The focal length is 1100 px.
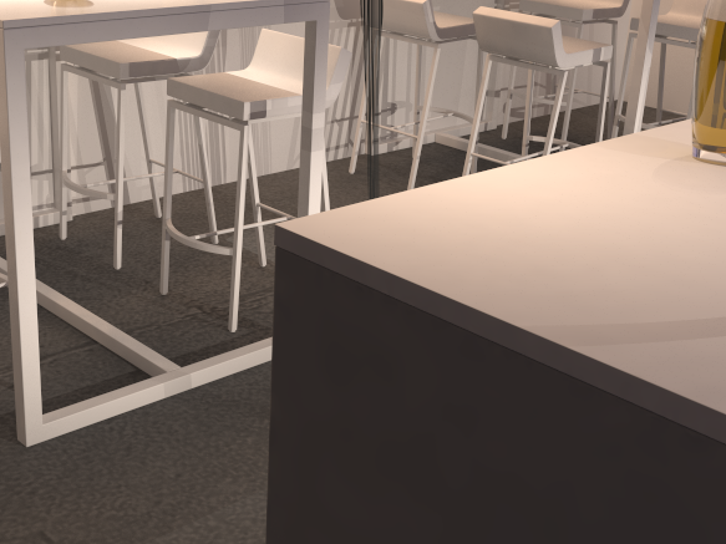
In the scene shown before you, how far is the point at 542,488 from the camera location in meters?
1.03

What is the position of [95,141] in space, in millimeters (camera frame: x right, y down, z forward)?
(-1087, -530, 4436)

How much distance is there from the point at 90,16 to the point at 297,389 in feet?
5.23

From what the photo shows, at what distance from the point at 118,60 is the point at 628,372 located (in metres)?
3.12

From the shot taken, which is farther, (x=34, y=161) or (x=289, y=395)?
(x=34, y=161)

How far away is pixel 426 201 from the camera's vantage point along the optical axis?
1.34 m

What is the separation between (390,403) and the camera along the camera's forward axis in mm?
1160

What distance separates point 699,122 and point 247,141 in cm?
196

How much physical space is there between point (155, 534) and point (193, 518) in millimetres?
105

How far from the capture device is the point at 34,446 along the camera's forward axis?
2824 millimetres

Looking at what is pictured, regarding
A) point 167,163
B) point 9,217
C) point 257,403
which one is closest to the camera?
point 9,217

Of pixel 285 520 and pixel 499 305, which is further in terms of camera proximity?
pixel 285 520

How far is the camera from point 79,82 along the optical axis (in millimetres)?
4299

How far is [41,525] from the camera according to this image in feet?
8.25

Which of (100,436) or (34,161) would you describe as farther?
(34,161)

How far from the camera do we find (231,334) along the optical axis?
3.52 metres

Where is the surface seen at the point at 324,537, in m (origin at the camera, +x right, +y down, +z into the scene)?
(-0.05, 0.31, 1.30)

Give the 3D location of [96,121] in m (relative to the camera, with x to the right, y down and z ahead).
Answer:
(-1.08, -0.61, 4.41)

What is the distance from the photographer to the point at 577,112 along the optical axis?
22.0 ft

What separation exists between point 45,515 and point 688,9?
4212 mm

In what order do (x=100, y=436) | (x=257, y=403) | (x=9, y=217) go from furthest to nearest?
(x=257, y=403) → (x=100, y=436) → (x=9, y=217)

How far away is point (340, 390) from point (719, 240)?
1.51 feet

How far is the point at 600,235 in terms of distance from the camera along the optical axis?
1258mm
